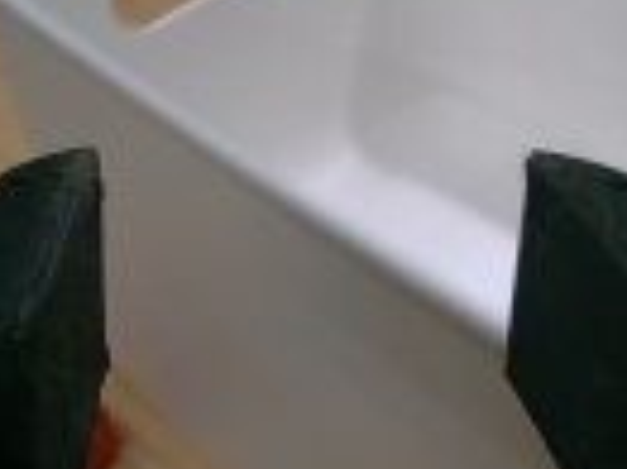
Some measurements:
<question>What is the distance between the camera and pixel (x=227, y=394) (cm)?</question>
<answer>Around 22.7 cm.</answer>
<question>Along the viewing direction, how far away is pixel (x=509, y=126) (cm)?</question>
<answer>Around 35.8 cm.</answer>
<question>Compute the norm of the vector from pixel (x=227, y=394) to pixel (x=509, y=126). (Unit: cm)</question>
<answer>Around 17.1 cm.</answer>
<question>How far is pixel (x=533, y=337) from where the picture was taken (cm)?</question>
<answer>Around 9.8 cm.</answer>
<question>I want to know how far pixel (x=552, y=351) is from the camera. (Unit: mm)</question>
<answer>Around 95 mm.</answer>
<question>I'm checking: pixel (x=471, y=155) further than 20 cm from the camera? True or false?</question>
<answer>True.</answer>
